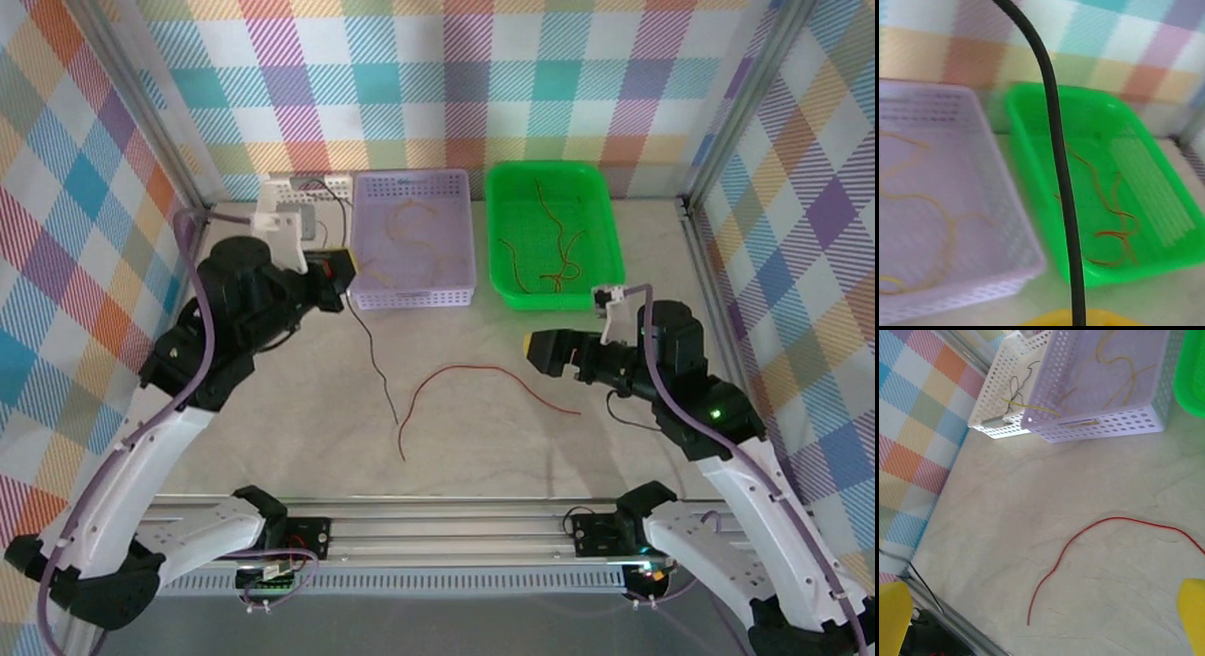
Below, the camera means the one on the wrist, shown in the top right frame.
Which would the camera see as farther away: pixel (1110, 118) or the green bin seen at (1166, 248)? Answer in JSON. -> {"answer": "pixel (1110, 118)"}
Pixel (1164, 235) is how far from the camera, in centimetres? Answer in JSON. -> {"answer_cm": 66}
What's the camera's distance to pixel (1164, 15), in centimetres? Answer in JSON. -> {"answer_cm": 69}
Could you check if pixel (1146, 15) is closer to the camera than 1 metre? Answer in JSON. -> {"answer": true}
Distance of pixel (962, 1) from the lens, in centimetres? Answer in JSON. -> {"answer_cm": 56}
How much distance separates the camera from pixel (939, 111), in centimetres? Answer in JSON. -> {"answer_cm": 67}
